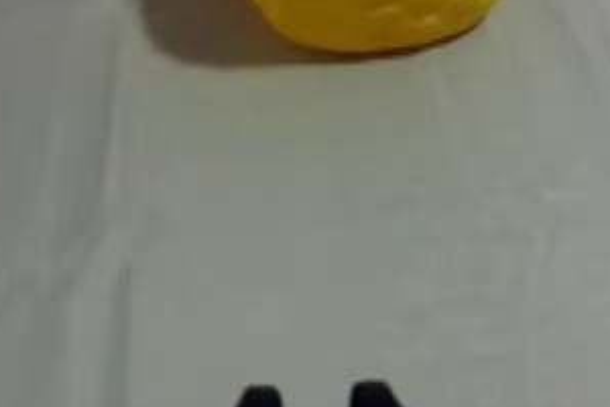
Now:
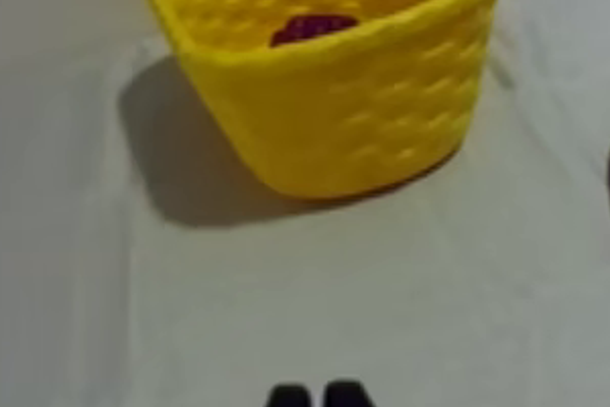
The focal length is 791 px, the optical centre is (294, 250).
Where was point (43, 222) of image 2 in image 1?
[28, 36]
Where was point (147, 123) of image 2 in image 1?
out of view
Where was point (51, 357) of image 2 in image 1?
[23, 188]
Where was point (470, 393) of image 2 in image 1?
[464, 293]
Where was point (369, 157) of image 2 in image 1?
[389, 18]
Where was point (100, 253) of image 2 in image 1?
[86, 77]
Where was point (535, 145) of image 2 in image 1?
[563, 33]
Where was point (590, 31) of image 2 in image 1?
out of view
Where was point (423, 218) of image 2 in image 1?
[436, 91]
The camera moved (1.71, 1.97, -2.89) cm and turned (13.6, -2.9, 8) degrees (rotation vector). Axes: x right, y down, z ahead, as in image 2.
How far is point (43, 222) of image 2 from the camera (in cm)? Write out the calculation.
Match in image 1: (28, 36)
Lens distortion: too large to triangulate
Depth by eye ≈ 50.3 cm
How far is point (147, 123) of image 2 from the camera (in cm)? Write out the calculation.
Match in image 1: out of view, so can't triangulate
Depth by eye ≈ 56.9 cm
